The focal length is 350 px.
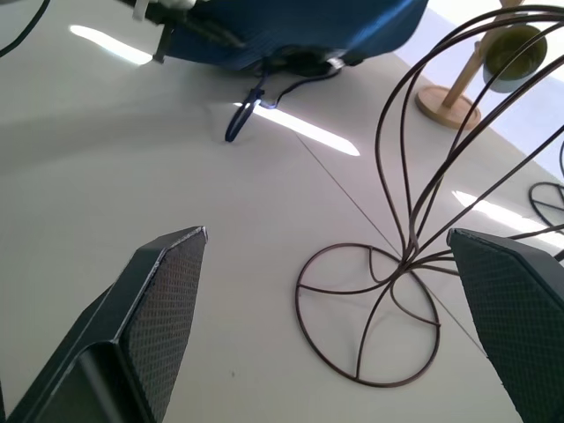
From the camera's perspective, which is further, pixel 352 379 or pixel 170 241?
pixel 352 379

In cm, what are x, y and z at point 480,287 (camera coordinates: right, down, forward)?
(5.2, 2.0, 8.8)

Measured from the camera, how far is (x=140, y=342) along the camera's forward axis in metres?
0.06

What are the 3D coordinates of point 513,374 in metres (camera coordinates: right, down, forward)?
(0.051, 0.035, 0.074)

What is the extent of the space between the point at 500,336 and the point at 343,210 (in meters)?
0.33

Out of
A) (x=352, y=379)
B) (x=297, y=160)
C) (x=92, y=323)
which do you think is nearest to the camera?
(x=92, y=323)

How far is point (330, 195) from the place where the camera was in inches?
16.33

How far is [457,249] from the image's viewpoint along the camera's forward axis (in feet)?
0.34

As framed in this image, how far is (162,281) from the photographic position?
73 mm

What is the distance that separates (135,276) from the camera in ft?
0.23

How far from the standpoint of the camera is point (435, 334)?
30.9 centimetres

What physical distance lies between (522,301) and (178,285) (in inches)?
2.94

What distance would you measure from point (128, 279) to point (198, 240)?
2.8cm

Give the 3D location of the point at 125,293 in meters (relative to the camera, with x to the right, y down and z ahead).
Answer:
(-0.029, 0.016, 0.066)

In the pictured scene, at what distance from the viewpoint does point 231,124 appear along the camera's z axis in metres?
0.44

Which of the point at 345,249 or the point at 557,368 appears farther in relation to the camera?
the point at 345,249

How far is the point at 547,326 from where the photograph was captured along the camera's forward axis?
0.07 metres

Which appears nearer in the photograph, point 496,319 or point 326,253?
point 496,319

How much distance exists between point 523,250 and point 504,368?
27mm

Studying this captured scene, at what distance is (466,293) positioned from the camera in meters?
0.10

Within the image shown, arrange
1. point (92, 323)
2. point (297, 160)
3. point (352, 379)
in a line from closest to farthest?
point (92, 323) < point (352, 379) < point (297, 160)
